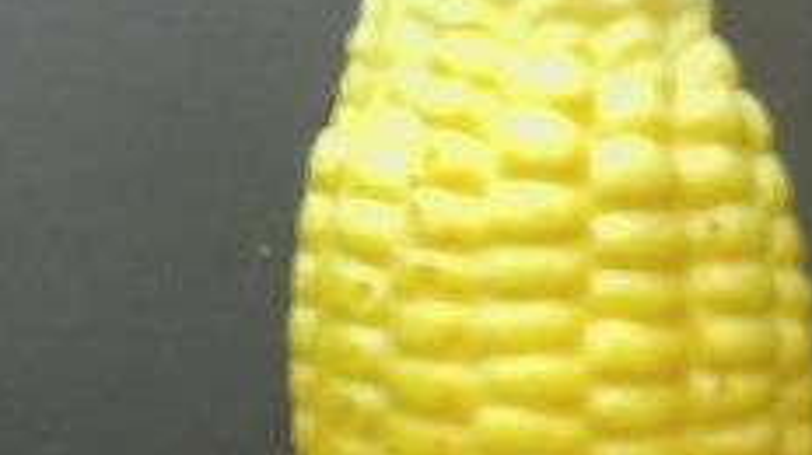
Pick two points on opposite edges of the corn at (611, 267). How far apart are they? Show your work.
Real size ≈ 3.9 cm
Edge pixels: (295, 267), (803, 267)
Size in the image = 803 - 295 = 508 px
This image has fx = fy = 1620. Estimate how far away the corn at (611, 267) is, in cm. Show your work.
Distance from the camera = focal length * real size / size in the image = 1620 * 3.9 / 508 = 12.4 cm
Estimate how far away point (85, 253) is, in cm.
17.7
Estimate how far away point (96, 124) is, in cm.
17.4
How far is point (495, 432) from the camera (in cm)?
11.6
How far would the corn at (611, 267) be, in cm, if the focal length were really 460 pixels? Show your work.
Distance from the camera = focal length * real size / size in the image = 460 * 3.9 / 508 = 3.5 cm
